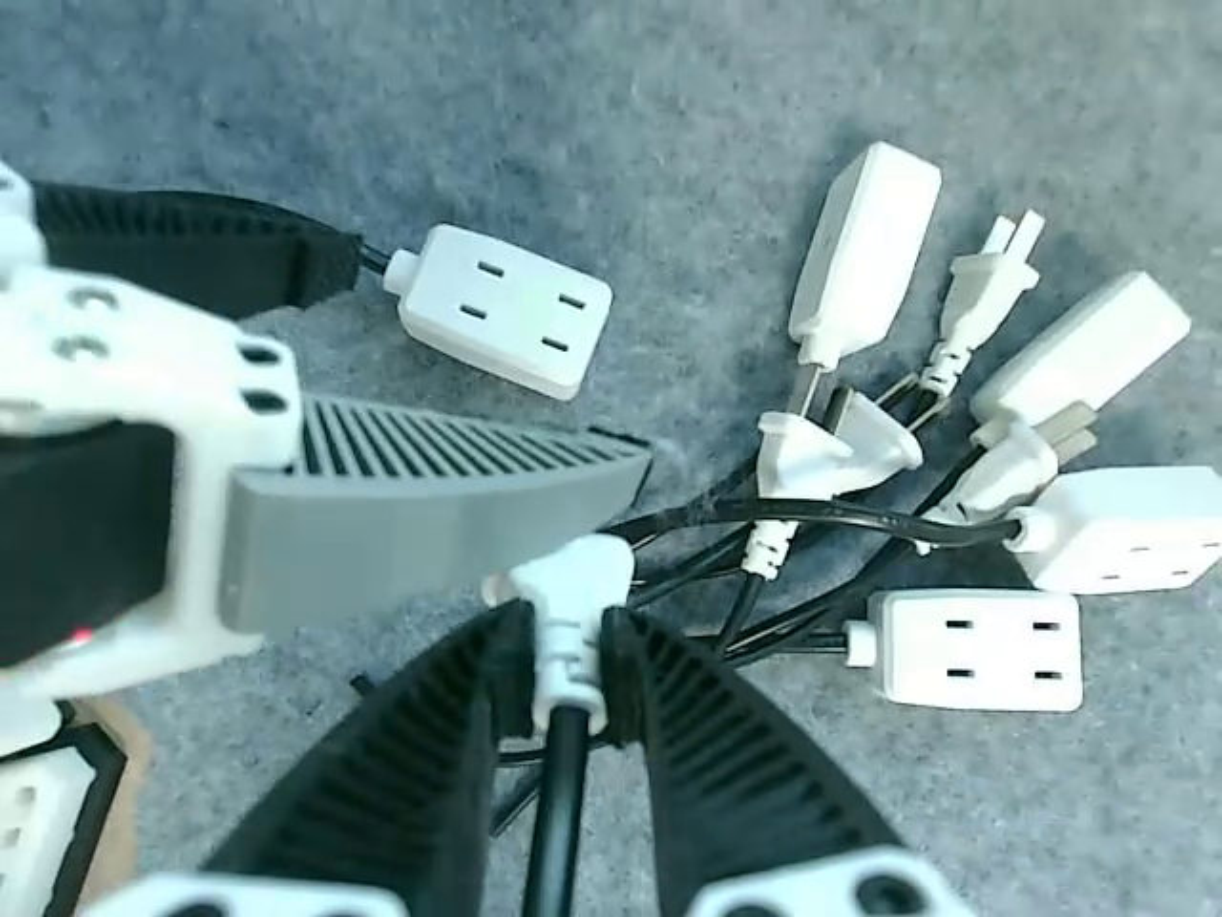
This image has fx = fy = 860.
the white plug located at [489, 304] how wide
(in mm) No need to be exact. Just the number. 32
Give me a length estimate for the white plug located at [489, 304]. (in mm) No need to be exact. Just the number. 56
Along the viewing direction, how far away is the white plug located at [489, 304], in mm? No need to be exact. Just the number. 213
